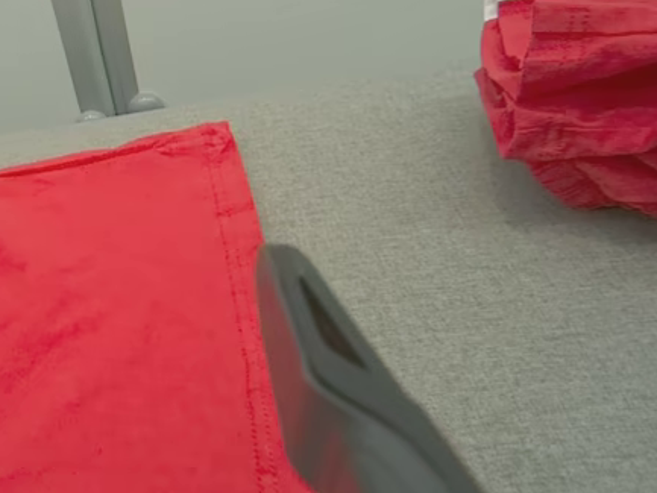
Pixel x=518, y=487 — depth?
24.1 cm

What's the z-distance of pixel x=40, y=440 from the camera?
24.0 cm

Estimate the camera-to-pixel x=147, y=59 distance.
75.7 cm

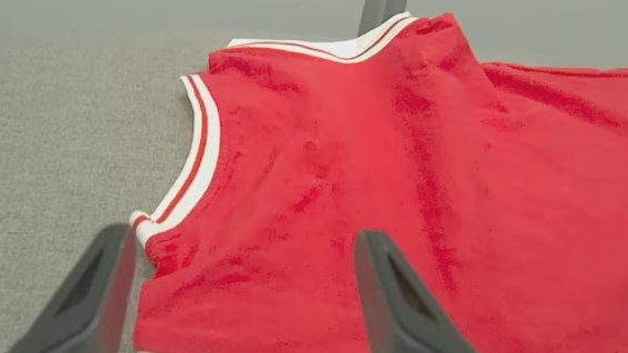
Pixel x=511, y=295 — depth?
23.9 cm

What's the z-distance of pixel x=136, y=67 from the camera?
36.3 cm

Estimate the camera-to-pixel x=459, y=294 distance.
23.3 cm

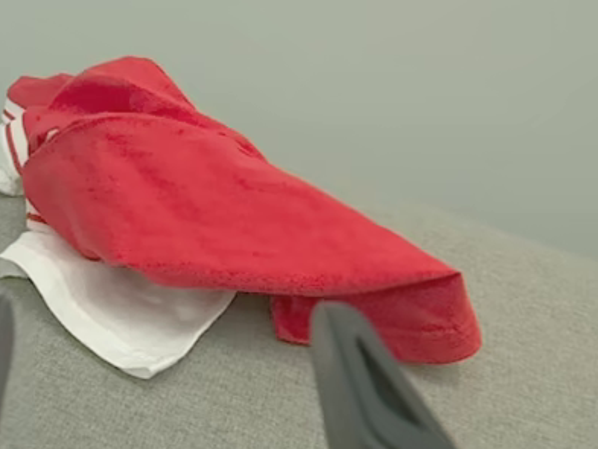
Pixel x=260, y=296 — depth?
36.5 cm

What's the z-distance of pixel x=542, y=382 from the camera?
37.6 cm

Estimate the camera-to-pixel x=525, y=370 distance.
37.9 cm

